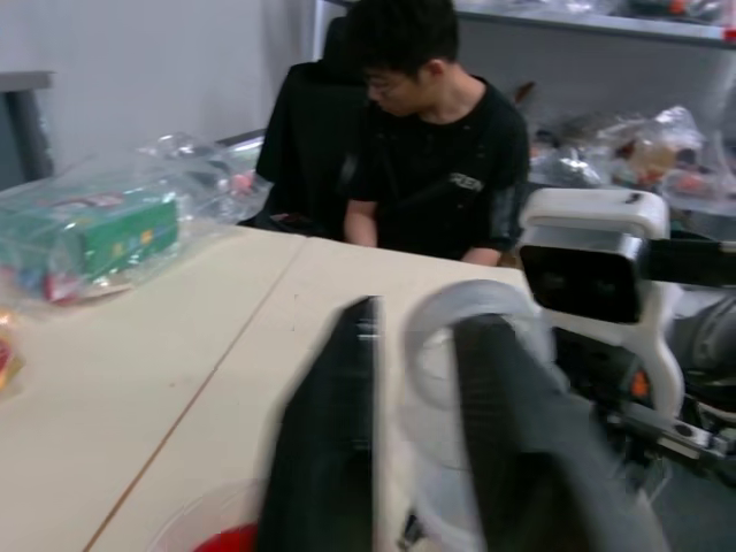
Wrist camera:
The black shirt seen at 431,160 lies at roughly 90.2 centimetres from the camera.
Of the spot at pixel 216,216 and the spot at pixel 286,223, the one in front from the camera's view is the spot at pixel 216,216.
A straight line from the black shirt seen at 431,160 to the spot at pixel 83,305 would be 65.9 centimetres long.
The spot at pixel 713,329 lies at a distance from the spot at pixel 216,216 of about 60.7 centimetres.
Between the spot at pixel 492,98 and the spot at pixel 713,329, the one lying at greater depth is the spot at pixel 492,98.
